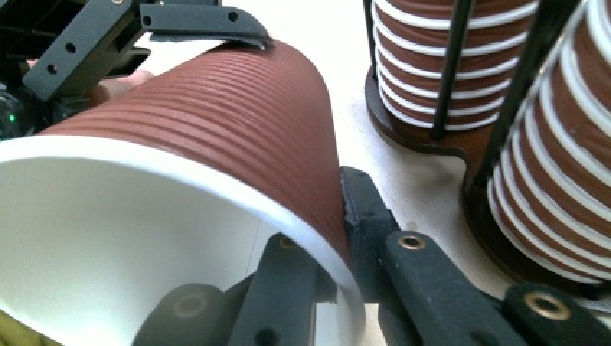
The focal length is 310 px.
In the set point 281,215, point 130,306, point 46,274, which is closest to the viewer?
point 281,215

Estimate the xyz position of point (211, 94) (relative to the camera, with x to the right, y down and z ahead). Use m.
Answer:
(-0.022, -0.018, 0.072)

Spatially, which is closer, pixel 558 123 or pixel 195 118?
pixel 195 118

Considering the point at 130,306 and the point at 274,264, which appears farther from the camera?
the point at 130,306

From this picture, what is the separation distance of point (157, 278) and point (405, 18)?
0.15m

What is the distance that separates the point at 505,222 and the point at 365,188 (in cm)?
10.1

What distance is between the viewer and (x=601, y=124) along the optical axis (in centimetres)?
8.1

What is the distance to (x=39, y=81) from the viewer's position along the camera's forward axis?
10.6cm

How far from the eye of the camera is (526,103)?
11.6 cm

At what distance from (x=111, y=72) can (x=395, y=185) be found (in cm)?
16.1

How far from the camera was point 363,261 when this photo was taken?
76 mm

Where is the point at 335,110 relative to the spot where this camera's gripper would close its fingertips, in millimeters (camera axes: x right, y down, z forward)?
(14, -53, 122)

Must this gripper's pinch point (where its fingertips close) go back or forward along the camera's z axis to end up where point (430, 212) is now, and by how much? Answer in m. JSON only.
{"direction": "forward", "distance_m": 0.070}

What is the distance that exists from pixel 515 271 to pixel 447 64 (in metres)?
0.10

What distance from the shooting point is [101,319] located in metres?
0.10

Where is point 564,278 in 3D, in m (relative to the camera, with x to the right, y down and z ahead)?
(0.117, 0.048, 0.141)

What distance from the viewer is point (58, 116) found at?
11.3 centimetres

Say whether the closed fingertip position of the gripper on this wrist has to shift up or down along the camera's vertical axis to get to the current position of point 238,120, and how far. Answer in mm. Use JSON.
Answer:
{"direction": "up", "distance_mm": 18}

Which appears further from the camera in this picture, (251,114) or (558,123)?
(558,123)

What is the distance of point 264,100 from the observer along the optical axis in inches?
3.13

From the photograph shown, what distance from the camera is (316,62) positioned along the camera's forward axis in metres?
0.26

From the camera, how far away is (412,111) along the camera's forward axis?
18.6 cm

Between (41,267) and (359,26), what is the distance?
0.27 m

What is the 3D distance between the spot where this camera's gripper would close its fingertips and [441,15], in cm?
8.6

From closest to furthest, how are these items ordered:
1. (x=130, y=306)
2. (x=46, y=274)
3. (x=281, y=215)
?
(x=281, y=215)
(x=46, y=274)
(x=130, y=306)

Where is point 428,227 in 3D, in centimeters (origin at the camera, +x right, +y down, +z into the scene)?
(7.1, 3.1, 17.9)
